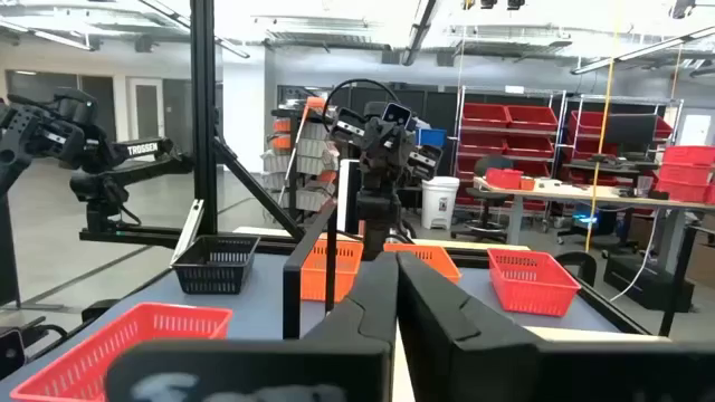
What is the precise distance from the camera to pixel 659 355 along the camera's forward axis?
3.4cm

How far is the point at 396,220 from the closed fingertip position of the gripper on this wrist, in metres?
0.627

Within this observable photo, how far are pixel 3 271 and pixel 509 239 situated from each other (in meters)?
3.306

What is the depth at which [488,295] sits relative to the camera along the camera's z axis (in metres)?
0.598

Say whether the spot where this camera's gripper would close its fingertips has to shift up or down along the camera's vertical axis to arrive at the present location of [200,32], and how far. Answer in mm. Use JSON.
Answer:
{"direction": "up", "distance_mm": 346}

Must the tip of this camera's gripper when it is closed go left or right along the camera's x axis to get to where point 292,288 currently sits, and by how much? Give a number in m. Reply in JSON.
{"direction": "left", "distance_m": 0.052}

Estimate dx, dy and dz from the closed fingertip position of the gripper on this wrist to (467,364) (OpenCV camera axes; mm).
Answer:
(6, 6, -56)

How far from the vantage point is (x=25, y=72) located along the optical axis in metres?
4.259

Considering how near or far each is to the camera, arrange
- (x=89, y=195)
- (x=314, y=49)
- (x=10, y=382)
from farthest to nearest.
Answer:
(x=314, y=49) → (x=89, y=195) → (x=10, y=382)

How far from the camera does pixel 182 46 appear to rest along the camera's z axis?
166.68 inches

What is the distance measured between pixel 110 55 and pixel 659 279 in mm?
5836

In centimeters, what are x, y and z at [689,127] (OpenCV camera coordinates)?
(373.4, -85.1, 403.7)

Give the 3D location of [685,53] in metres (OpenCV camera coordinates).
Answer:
(3.771, -1.738, 4.139)

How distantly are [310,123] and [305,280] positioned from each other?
2.341 m

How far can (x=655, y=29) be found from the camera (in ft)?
13.239

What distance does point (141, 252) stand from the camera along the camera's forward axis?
3.135m

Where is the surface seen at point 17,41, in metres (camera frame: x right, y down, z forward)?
(-4.027, -1.899, 4.221)

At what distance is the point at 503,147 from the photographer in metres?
4.214

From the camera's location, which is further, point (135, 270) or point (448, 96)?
point (448, 96)

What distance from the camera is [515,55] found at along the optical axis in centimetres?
457.5

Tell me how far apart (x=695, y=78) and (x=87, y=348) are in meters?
5.915

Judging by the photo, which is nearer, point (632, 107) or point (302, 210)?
point (302, 210)

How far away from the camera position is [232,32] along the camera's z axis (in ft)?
14.969

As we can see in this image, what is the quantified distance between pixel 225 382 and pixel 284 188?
2759 millimetres

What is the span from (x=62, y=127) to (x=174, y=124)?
163.74 inches

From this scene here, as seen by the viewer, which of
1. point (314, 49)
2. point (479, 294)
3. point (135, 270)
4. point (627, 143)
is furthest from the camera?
point (314, 49)

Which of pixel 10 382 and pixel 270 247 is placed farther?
pixel 270 247
